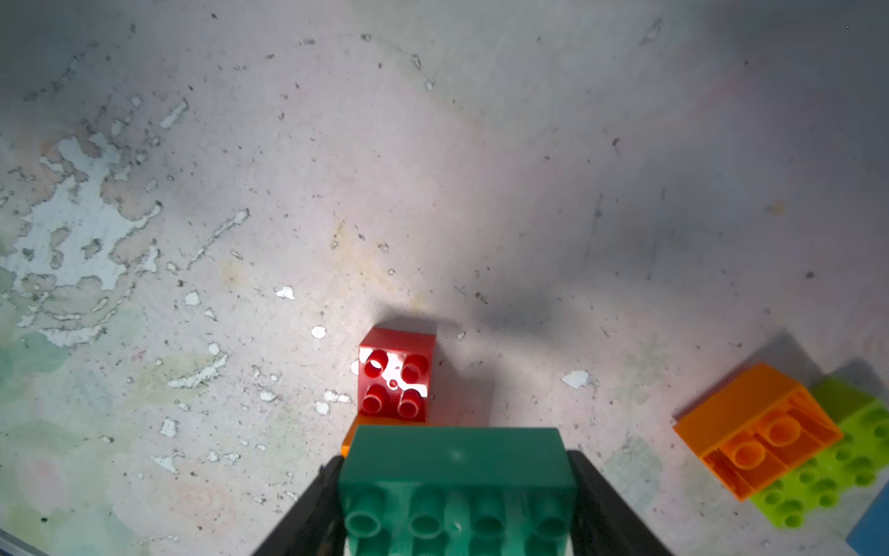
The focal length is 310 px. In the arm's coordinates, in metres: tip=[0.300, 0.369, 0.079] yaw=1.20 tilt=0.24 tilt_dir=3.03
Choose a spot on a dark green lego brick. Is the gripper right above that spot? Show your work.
Dark green lego brick: at (442, 491)
Spot straight below the gripper: (450, 464)
Gap right in the picture ~ -0.001 m
Gap up in the picture ~ 0.008 m, after correcting for the viewing angle (in raw pixels, the point is below the landing spot)
Picture right, in the arm's axes = (cos(yaw), sin(yaw)) = (cos(1.20), sin(1.20)) = (0.362, 0.932)
Picture up, in the arm's axes = (-sin(yaw), cos(yaw)) = (-0.932, 0.362)
Move = gap right * picture right + gap up * picture up = -0.001 * (0.362, 0.932) + 0.008 * (-0.932, 0.362) = (-0.008, 0.002) m
Goal = tip + move = (0.300, 0.369) + (-0.008, 0.002) = (0.292, 0.371) m
Length of the move = sqrt((-0.008)**2 + 0.002**2) = 0.008 m
Lined up (within 0.02 m)? 0.008 < 0.02, so yes
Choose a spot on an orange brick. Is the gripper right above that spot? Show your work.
Orange brick: at (760, 427)
Spot straight below the gripper: (450, 464)
Gap right in the picture ~ 0.128 m
Gap up in the picture ~ -0.012 m, after correcting for the viewing angle (in raw pixels, the point is above the landing spot)
Picture right, in the arm's axes = (cos(yaw), sin(yaw)) = (cos(1.20), sin(1.20)) = (0.362, 0.932)
Picture up, in the arm's axes = (-sin(yaw), cos(yaw)) = (-0.932, 0.362)
Move = gap right * picture right + gap up * picture up = 0.128 * (0.362, 0.932) + (-0.012) * (-0.932, 0.362) = (0.058, 0.115) m
Goal = tip + move = (0.300, 0.369) + (0.058, 0.115) = (0.358, 0.484) m
Length of the move = sqrt(0.058**2 + 0.115**2) = 0.129 m
Lined up (within 0.02 m)? 0.129 >= 0.02, so no
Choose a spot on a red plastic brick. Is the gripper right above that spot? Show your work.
Red plastic brick: at (393, 352)
Spot straight below the gripper: (450, 464)
Gap right in the picture ~ -0.026 m
Gap up in the picture ~ 0.015 m
Picture right, in the arm's axes = (cos(yaw), sin(yaw)) = (cos(1.20), sin(1.20)) = (0.362, 0.932)
Picture up, in the arm's axes = (-sin(yaw), cos(yaw)) = (-0.932, 0.362)
Move = gap right * picture right + gap up * picture up = -0.026 * (0.362, 0.932) + 0.015 * (-0.932, 0.362) = (-0.023, -0.019) m
Goal = tip + move = (0.300, 0.369) + (-0.023, -0.019) = (0.277, 0.350) m
Length of the move = sqrt((-0.023)**2 + (-0.019)**2) = 0.030 m
Lined up (within 0.02 m)? 0.030 >= 0.02, so no
